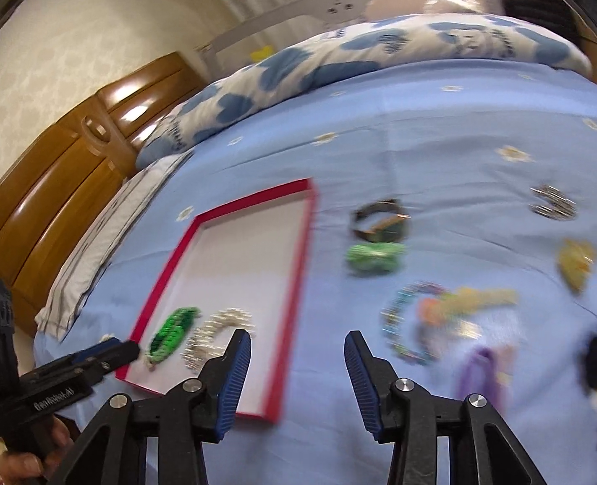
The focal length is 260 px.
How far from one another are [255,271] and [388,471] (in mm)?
238

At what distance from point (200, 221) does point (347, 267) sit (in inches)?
11.09

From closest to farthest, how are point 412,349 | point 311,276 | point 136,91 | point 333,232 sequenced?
point 412,349 → point 311,276 → point 333,232 → point 136,91

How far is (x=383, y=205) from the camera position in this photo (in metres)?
0.272

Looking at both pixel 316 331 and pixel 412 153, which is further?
pixel 412 153

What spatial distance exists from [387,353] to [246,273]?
0.599 ft

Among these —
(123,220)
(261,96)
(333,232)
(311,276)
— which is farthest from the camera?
(261,96)

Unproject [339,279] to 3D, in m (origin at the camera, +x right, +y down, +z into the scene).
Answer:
(0.037, 0.033, 0.233)

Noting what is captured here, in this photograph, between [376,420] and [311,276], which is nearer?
[376,420]

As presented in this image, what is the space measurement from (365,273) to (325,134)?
34.8cm

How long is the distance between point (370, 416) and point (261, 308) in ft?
0.612

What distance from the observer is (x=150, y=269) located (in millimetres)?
414

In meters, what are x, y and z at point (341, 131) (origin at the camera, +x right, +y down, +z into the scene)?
(0.081, -0.213, 0.458)

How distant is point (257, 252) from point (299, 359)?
0.154 metres

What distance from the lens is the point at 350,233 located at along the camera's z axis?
0.271 m

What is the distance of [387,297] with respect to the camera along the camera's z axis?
0.650ft

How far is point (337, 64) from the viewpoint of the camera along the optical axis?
0.677m

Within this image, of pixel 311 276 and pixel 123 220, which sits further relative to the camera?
pixel 123 220

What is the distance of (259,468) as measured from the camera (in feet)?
0.423

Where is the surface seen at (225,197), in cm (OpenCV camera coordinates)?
(-13.5, -8.6, 46.6)

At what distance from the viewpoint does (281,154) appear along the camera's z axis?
1.618 ft

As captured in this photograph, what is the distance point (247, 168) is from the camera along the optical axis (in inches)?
20.21

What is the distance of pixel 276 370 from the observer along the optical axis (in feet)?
0.535
